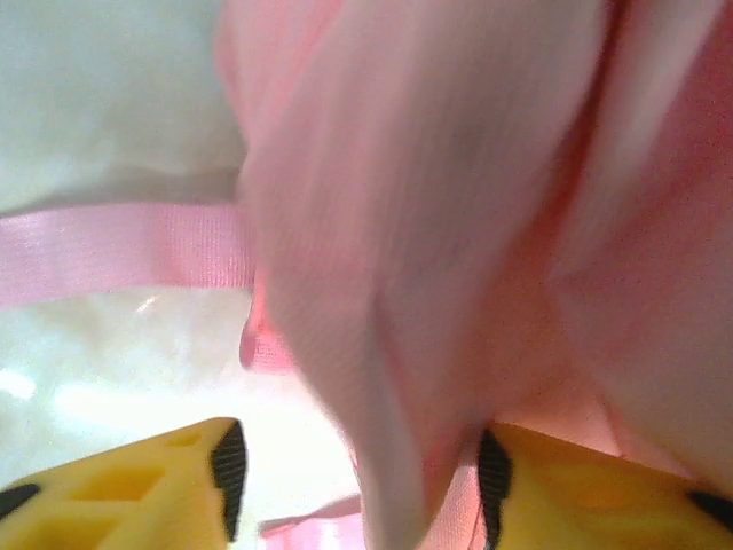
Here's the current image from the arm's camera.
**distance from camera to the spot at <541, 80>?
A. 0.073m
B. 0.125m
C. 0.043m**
A

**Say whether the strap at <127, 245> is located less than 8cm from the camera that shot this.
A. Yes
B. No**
B

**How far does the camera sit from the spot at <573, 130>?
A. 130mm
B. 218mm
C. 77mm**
C

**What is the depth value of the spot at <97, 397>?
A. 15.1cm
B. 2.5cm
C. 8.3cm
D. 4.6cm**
A

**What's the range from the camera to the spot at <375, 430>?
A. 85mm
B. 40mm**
A

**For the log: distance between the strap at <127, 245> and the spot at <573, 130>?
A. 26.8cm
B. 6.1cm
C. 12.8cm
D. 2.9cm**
C

